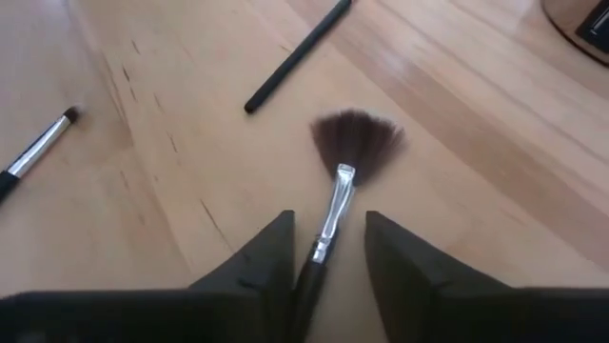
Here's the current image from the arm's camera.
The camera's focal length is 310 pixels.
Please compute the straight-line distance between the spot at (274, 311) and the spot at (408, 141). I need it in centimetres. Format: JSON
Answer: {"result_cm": 7.0}
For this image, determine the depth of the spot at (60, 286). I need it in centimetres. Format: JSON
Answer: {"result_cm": 7.9}
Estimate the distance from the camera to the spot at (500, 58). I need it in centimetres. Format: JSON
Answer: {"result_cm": 12.9}
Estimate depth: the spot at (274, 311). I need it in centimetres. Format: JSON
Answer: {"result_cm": 6.7}
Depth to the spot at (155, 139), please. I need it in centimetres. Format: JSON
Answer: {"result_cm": 10.1}
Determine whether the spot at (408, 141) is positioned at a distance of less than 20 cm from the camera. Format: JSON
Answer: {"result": true}
